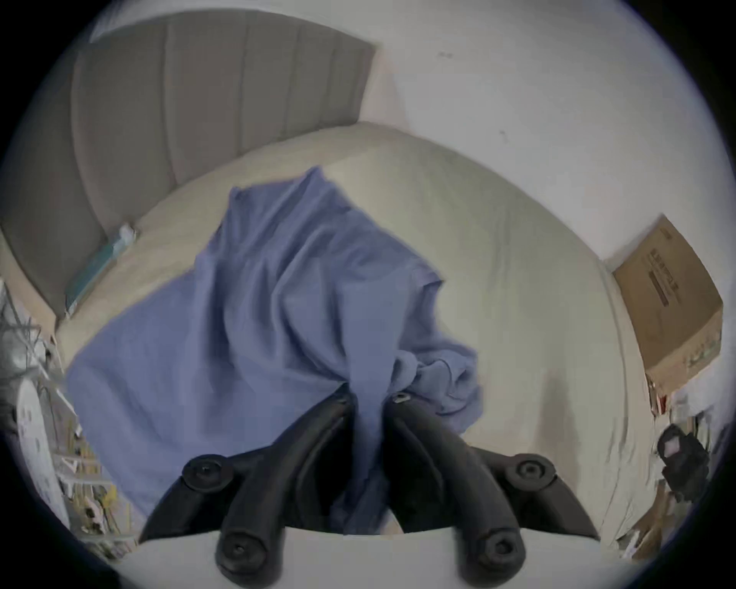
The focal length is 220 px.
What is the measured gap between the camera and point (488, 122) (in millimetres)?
584

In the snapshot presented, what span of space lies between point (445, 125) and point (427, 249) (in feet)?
2.524

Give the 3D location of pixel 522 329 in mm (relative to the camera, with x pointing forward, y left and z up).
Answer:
(245, -207, -45)

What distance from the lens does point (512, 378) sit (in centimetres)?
20.1

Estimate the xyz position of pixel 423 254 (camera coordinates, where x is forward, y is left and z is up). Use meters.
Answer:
(0.276, -0.071, 0.054)

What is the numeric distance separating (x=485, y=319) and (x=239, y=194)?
0.364m

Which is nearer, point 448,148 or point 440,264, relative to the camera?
point 440,264

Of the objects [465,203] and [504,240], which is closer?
[504,240]

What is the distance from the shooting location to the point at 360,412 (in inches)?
3.59

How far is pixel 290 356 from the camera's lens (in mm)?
149

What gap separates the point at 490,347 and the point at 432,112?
912mm

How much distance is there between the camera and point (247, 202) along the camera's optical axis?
24.6 centimetres

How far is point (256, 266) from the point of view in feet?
0.623

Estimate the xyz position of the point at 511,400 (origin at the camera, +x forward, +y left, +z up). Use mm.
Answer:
(185, -155, -113)

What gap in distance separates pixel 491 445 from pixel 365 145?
2.161 ft

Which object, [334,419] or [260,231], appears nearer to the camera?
[334,419]

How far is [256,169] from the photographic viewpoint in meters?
0.329

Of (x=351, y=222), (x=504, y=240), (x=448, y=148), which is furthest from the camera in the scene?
(x=448, y=148)

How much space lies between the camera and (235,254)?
195mm

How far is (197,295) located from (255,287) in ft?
0.186

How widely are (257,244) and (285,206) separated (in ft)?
0.234

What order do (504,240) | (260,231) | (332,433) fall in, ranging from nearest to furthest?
(332,433) → (260,231) → (504,240)

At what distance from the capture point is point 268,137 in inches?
15.76
